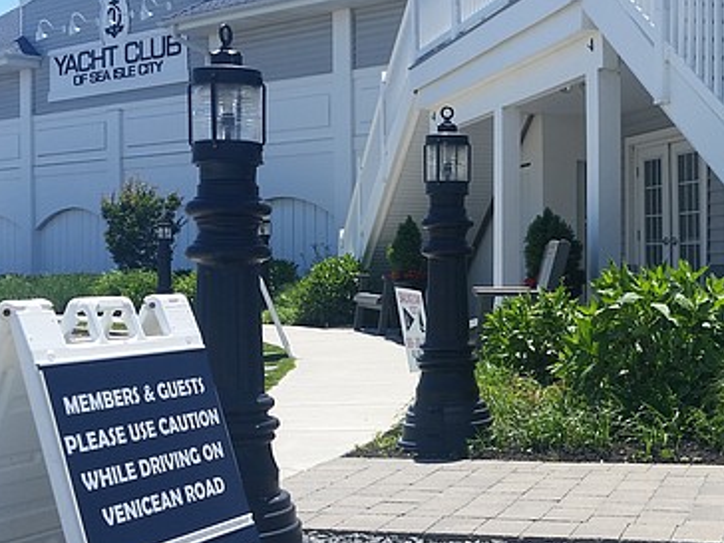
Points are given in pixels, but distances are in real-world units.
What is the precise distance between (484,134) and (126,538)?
10956 mm

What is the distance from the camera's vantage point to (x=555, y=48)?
1079 cm

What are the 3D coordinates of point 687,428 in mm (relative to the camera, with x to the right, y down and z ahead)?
(1897, 925, 7074)

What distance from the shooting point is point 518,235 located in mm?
12281

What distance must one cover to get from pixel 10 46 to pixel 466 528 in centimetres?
2824

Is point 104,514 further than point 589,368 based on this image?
No

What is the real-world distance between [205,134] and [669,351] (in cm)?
353

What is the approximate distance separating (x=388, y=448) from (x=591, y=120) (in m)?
3.73

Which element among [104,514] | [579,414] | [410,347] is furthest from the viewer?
[410,347]

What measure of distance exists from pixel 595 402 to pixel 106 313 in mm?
3883

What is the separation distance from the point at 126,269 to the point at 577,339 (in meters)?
17.5

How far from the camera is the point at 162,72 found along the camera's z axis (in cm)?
2746

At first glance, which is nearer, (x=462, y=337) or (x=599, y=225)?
(x=462, y=337)

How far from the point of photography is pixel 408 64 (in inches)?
592

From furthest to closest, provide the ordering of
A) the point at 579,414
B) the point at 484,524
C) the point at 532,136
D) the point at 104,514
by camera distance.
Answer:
1. the point at 532,136
2. the point at 579,414
3. the point at 484,524
4. the point at 104,514

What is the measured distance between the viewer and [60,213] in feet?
98.9

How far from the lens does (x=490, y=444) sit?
7.24 m

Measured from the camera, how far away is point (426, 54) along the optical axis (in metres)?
14.1

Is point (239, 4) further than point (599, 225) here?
Yes

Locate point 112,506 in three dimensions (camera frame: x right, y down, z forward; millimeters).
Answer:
(-757, 722, 3964)

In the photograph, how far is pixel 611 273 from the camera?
8091 millimetres

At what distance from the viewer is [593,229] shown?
32.3ft

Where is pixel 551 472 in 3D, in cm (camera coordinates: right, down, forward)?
(101, 107, 651)
